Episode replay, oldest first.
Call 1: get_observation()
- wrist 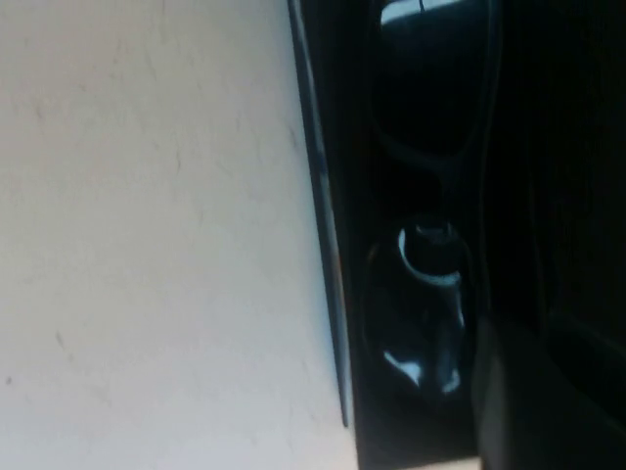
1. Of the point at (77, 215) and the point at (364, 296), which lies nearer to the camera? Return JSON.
{"result": "point at (364, 296)"}
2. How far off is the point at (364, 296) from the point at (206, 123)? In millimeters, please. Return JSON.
{"result_mm": 81}
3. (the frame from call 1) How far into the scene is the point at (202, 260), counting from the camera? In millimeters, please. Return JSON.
{"result_mm": 211}
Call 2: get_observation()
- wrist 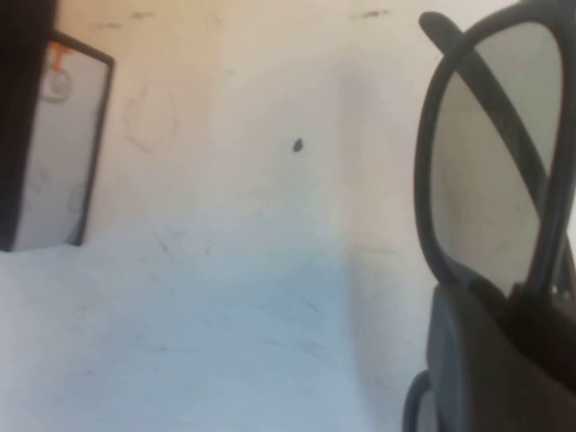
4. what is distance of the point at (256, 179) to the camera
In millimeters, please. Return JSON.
{"result_mm": 178}
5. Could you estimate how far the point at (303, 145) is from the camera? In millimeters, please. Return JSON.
{"result_mm": 175}
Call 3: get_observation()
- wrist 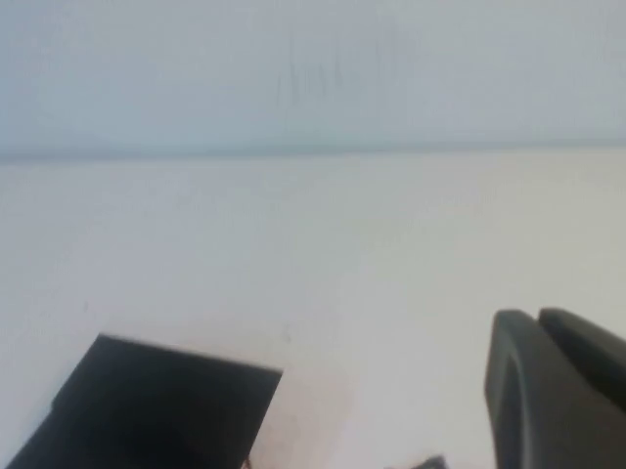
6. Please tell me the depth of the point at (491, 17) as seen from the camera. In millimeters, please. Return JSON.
{"result_mm": 651}
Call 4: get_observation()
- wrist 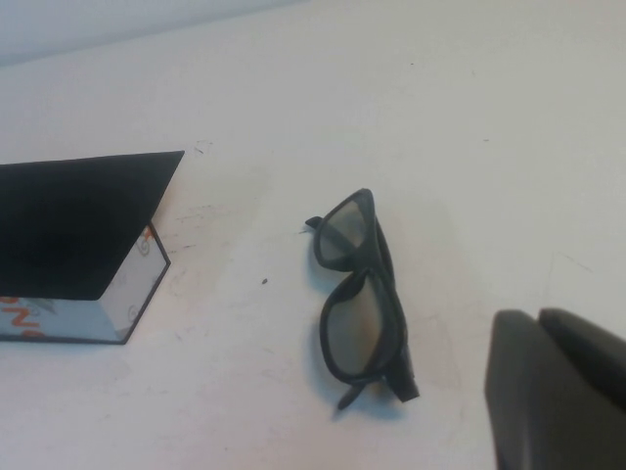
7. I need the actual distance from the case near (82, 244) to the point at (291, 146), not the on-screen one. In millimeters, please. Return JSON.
{"result_mm": 185}
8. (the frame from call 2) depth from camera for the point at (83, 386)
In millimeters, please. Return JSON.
{"result_mm": 195}
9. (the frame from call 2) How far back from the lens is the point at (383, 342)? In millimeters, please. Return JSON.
{"result_mm": 172}
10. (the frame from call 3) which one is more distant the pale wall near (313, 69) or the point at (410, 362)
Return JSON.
{"result": "pale wall near (313, 69)"}
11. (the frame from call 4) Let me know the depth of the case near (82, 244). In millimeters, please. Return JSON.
{"result_mm": 329}
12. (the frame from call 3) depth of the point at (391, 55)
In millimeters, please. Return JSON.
{"result_mm": 691}
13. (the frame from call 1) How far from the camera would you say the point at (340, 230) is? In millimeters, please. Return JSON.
{"result_mm": 182}
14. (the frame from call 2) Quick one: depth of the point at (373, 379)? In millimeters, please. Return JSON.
{"result_mm": 173}
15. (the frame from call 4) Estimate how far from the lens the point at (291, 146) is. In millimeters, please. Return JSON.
{"result_mm": 454}
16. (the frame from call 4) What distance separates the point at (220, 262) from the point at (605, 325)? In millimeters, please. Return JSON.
{"result_mm": 212}
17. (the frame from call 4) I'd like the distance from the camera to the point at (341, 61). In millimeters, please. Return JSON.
{"result_mm": 557}
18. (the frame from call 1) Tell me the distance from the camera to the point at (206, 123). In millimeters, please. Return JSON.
{"result_mm": 203}
